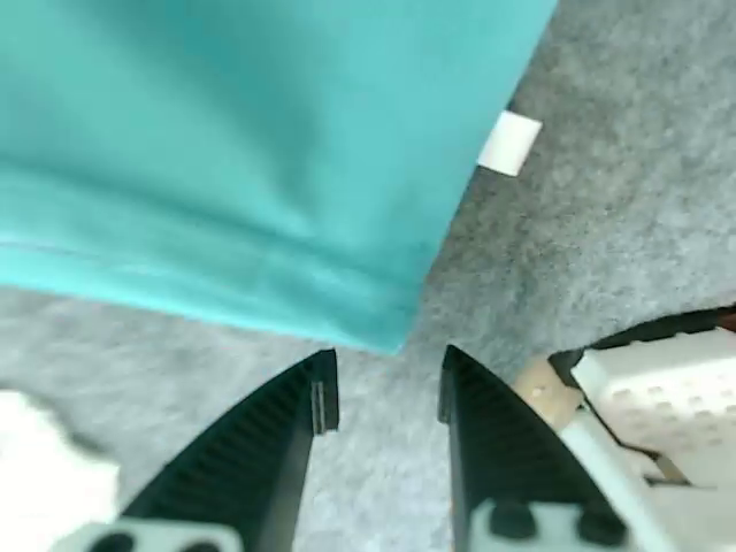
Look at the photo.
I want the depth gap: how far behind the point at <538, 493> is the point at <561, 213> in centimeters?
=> 6.3 cm.
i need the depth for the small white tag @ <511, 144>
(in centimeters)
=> 13.1 cm.
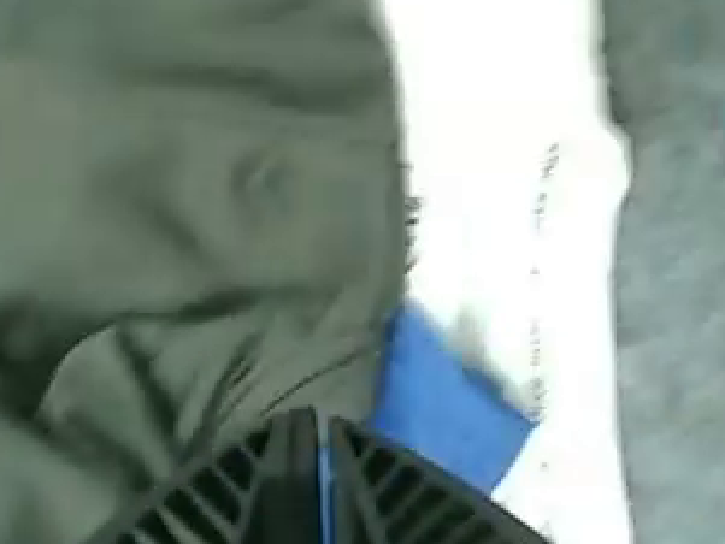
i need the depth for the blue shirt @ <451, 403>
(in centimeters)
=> 26.6 cm.
